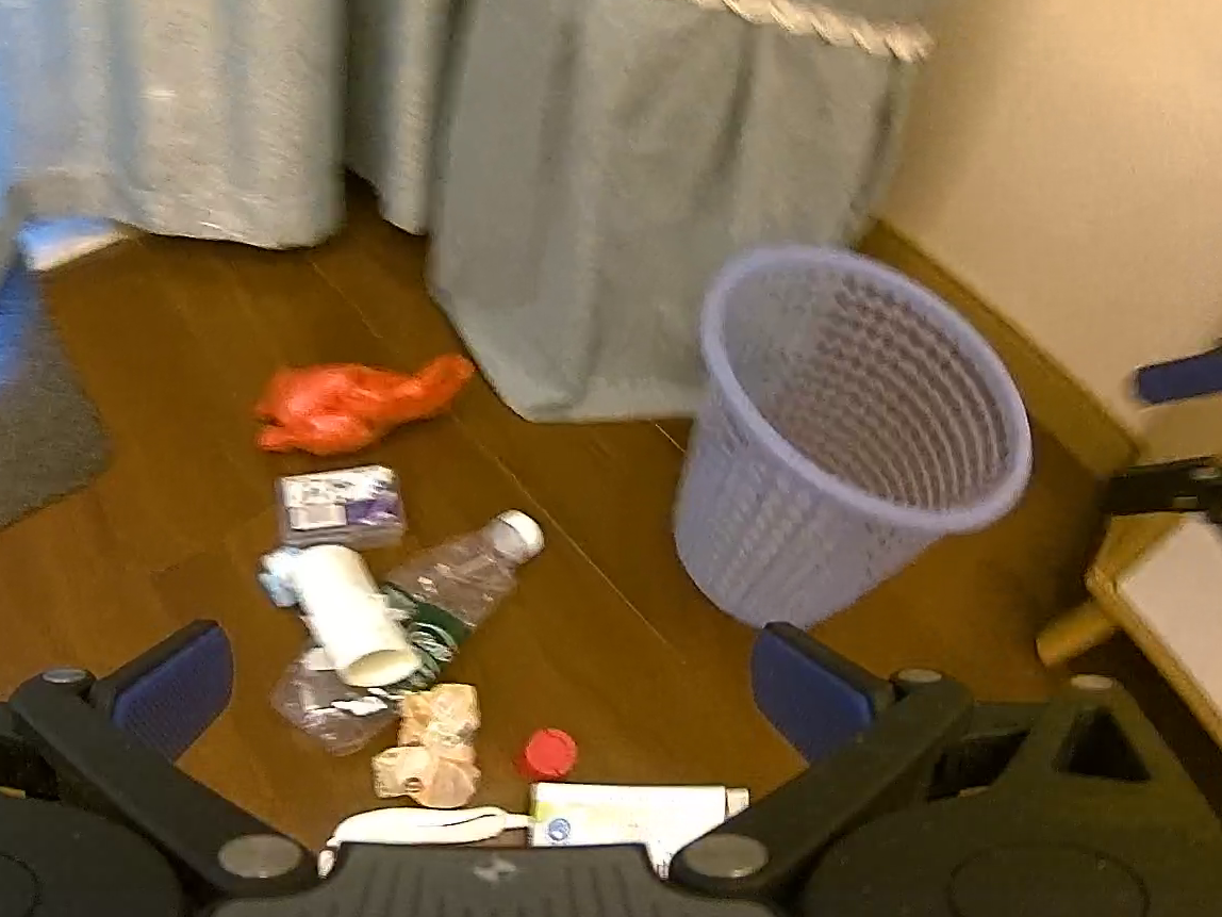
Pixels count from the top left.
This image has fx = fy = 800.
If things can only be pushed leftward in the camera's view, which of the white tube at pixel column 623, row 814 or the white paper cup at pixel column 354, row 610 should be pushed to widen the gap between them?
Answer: the white paper cup
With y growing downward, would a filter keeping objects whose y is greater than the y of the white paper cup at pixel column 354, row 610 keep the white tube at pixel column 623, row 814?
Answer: yes
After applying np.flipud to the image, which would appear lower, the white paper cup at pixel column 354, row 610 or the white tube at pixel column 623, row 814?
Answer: the white paper cup
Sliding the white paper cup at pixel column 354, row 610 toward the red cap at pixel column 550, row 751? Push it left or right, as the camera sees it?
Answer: right
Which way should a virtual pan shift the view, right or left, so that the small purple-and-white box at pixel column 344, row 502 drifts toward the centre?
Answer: left
